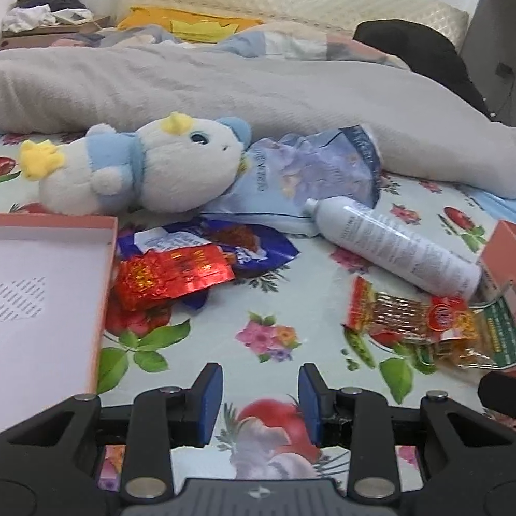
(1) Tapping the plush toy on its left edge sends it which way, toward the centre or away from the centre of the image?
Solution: toward the centre
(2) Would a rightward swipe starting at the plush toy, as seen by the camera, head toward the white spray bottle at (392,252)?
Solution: yes
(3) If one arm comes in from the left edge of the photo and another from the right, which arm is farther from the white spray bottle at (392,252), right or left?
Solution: left
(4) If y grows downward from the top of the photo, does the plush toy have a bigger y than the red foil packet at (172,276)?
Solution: no
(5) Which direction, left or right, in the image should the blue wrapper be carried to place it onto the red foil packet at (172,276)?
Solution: left
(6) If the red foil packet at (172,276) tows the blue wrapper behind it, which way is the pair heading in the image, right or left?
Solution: left
